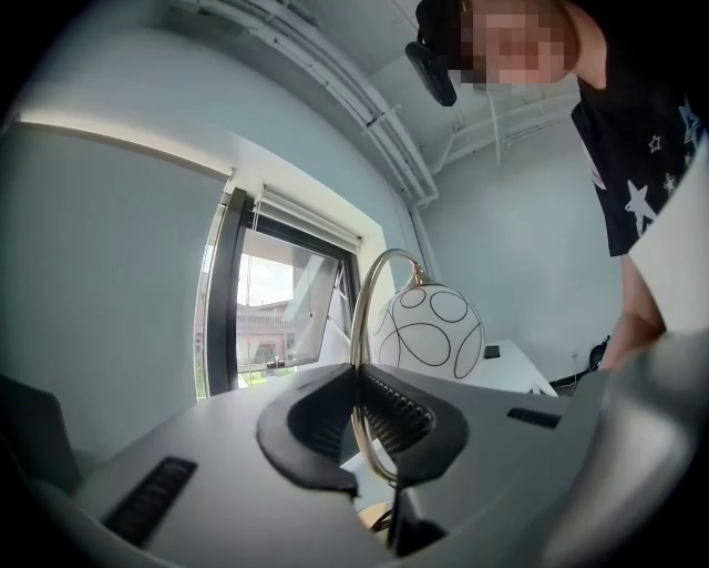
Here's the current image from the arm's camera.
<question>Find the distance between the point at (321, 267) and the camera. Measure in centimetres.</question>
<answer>Its depth is about 106.0 cm.</answer>
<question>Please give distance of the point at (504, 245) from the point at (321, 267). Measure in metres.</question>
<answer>It's about 2.056 m.</answer>
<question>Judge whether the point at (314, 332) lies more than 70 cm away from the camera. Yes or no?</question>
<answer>yes</answer>
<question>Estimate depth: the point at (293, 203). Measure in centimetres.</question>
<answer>Roughly 73.0 cm.</answer>
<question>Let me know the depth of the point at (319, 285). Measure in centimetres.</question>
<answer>I'd estimate 106.1 cm.</answer>
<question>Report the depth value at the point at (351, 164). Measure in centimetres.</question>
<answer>It's 103.7 cm away.</answer>
